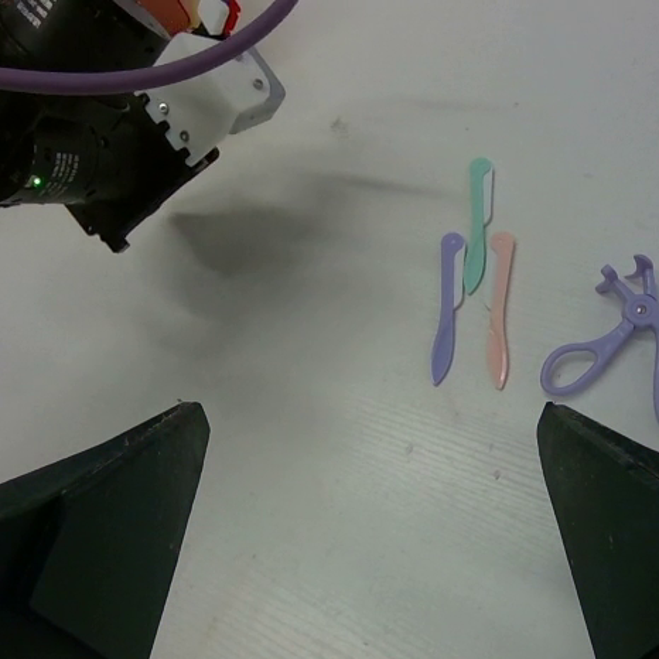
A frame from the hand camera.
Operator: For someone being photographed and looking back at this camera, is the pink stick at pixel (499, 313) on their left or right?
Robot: left
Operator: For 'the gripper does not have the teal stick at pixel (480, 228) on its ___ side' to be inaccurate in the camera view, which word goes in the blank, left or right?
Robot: right
